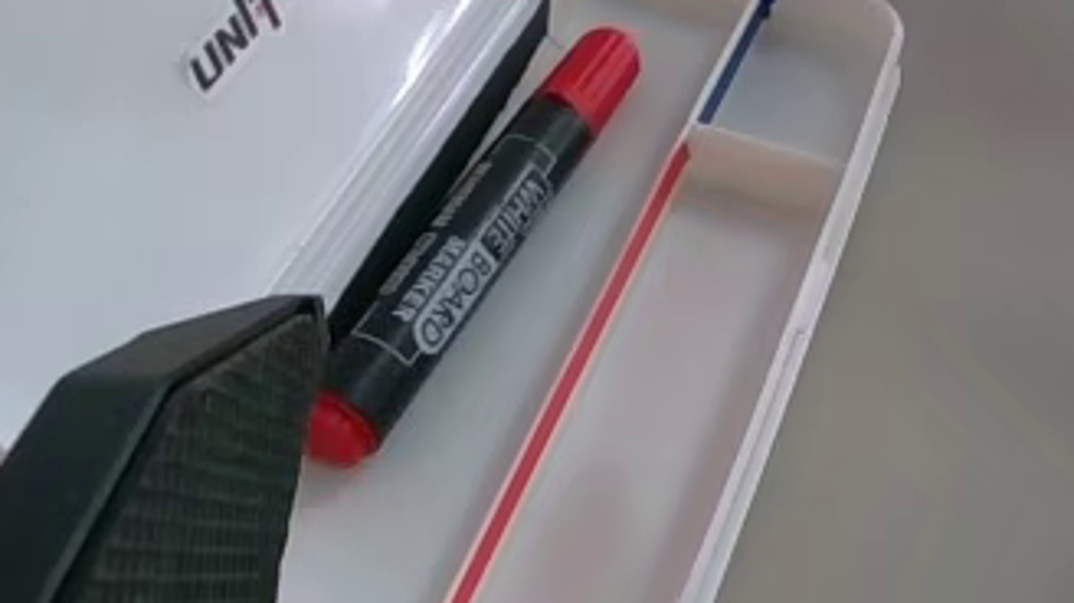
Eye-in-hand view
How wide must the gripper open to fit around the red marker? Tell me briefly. The physical width of the red marker comes out to 18 millimetres.
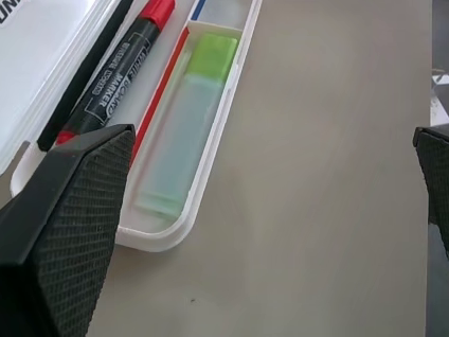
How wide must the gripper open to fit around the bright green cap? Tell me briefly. The physical width of the bright green cap comes out to 25 millimetres.
